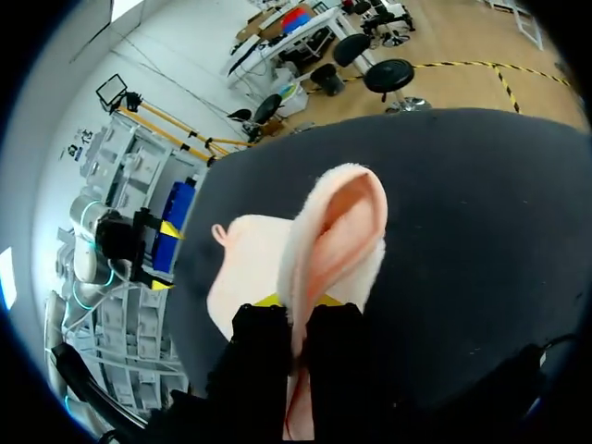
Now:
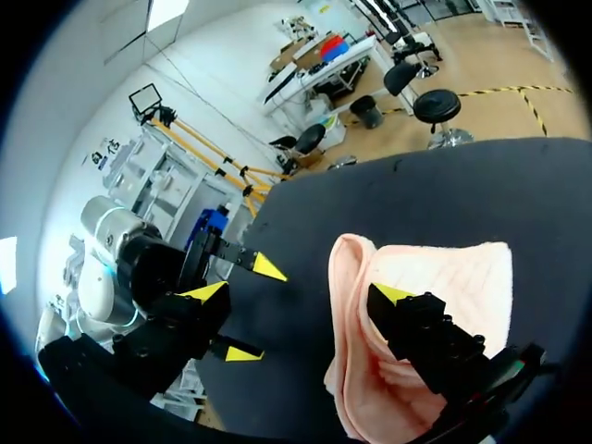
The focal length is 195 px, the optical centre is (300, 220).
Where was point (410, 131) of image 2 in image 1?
[368, 98]
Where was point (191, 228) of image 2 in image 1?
[165, 199]
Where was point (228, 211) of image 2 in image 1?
[195, 182]
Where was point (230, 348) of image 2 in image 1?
[153, 281]
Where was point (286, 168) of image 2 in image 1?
[252, 135]
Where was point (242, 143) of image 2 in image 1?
[207, 116]
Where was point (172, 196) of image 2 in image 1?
[143, 175]
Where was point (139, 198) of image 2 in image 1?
[114, 180]
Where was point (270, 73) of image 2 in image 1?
[234, 46]
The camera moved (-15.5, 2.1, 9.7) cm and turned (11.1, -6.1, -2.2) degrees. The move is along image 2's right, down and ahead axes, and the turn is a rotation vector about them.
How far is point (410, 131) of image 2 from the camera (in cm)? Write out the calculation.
In image 1: (368, 98)
Lens distortion: too large to triangulate
Depth ≈ 123.0 cm
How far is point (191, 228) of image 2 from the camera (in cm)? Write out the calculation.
In image 1: (165, 199)
Lens distortion: too large to triangulate
Depth ≈ 174.7 cm
